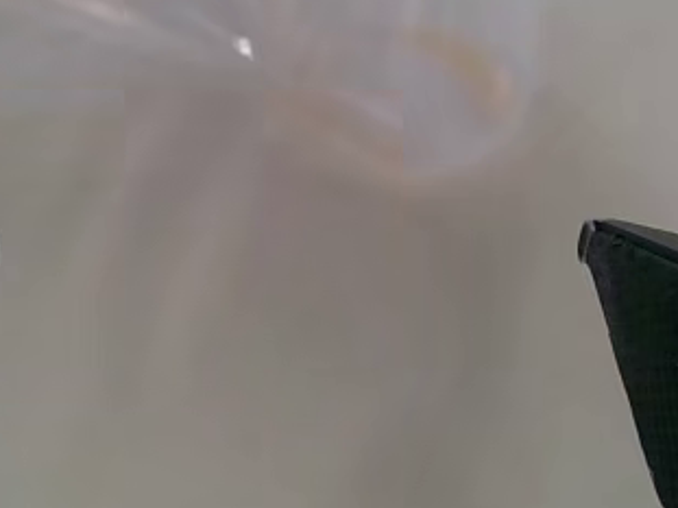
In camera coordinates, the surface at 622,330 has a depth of 0.100 meters.
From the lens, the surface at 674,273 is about 0.086 meters away.
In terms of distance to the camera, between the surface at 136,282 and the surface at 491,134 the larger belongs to the surface at 491,134.
